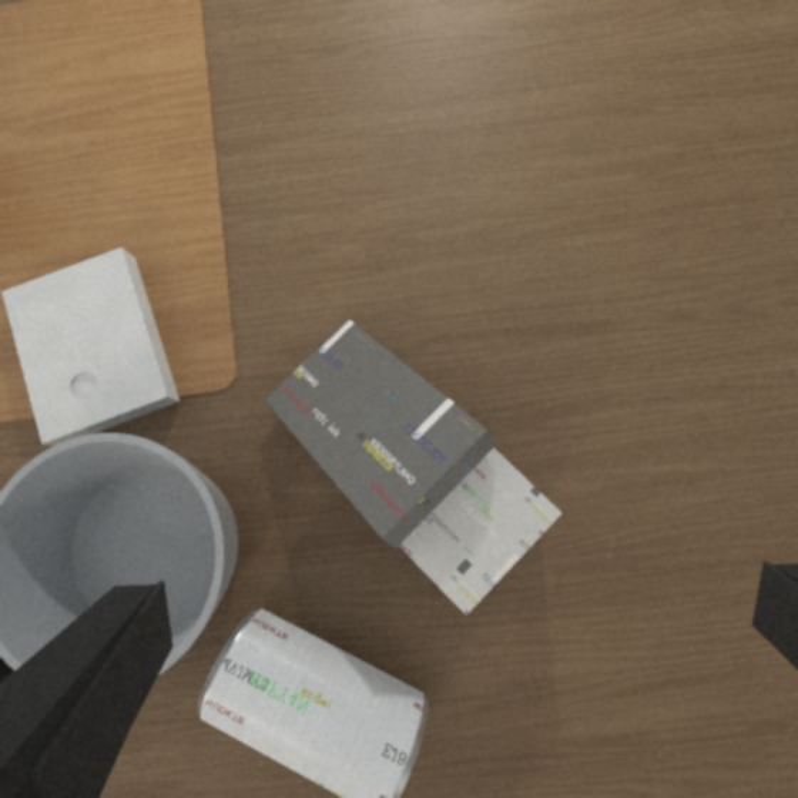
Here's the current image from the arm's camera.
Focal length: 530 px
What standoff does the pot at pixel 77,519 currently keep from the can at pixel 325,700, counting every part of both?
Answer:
around 1.5 centimetres
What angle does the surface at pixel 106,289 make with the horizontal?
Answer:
around 0 degrees
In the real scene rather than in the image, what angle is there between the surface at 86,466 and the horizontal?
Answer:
around 78 degrees
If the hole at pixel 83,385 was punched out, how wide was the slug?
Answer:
around 2.0 centimetres
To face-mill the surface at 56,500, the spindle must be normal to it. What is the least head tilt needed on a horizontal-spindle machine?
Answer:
around 13 degrees
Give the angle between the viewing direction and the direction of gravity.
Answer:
around 9 degrees
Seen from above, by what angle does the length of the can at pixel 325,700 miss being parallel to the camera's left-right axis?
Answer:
around 25 degrees
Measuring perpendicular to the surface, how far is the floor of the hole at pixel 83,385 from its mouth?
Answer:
around 0.3 centimetres
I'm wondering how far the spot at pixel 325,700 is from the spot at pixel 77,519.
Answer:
around 21.2 centimetres
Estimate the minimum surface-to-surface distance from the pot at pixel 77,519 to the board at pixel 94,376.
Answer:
around 2.8 centimetres
